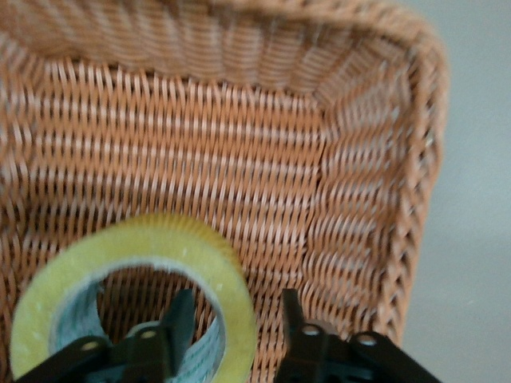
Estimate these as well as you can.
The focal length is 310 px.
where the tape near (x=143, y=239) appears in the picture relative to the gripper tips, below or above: above
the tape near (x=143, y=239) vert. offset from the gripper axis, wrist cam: up 4.1 cm
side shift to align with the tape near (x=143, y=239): left 4.1 cm
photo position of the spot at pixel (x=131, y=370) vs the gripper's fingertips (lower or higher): lower
